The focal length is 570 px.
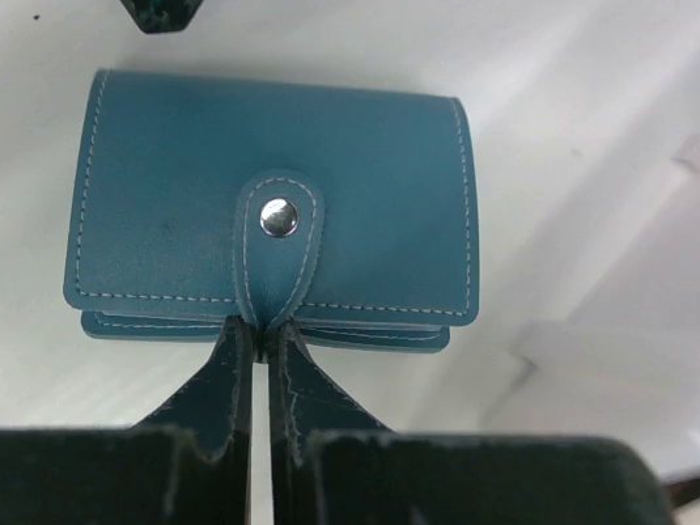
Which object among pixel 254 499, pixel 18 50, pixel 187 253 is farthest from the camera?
pixel 18 50

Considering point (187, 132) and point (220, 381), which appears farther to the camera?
point (187, 132)

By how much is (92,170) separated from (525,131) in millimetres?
139

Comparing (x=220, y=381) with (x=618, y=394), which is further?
(x=618, y=394)

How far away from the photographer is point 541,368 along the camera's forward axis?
0.191m

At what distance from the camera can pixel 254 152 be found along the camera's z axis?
14.4cm

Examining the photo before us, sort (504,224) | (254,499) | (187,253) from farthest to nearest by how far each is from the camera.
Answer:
(504,224) → (187,253) → (254,499)

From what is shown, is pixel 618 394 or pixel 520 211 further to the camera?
pixel 520 211

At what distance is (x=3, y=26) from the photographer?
0.512ft

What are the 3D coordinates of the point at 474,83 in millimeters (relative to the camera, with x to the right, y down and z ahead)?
(40, -59, 193)

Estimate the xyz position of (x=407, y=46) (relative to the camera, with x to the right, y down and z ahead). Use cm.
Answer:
(1.8, -7.0, 18.8)

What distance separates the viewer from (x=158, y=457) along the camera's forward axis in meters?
0.032

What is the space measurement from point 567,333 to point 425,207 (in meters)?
0.071

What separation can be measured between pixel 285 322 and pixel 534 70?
0.127m

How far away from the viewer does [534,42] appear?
7.85 inches

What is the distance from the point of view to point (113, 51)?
16.4cm

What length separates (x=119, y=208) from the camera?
133 mm

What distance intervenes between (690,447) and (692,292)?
50 mm

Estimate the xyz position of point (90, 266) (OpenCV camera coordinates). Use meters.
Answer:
(-0.063, 0.001, 0.130)

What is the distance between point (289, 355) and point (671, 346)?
0.292ft

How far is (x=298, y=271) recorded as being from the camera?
0.454 feet

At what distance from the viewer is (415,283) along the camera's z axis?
0.146 metres
